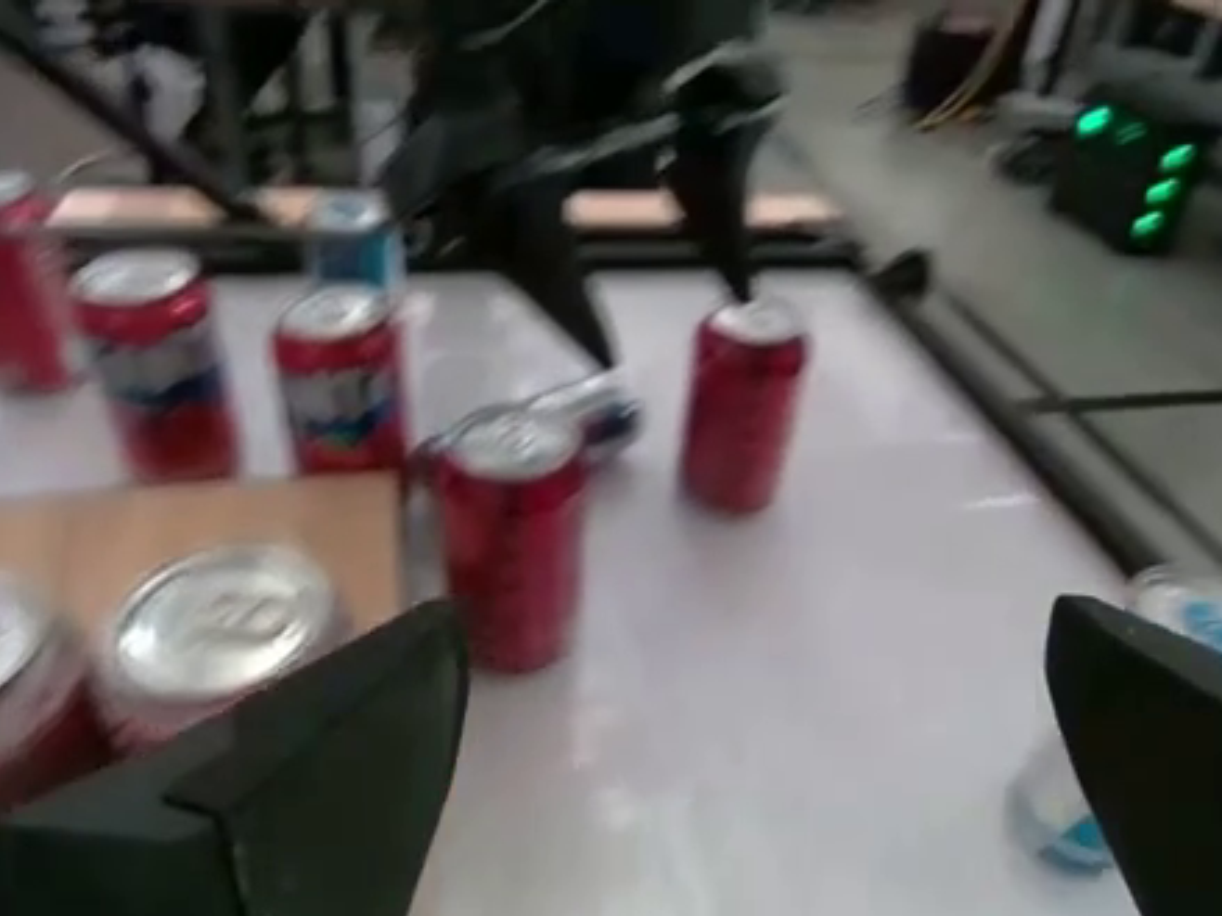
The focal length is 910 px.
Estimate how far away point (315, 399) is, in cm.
44.6
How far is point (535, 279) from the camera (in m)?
0.35
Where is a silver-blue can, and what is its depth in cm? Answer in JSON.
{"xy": [354, 235], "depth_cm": 50.7}
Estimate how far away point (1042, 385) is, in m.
2.68
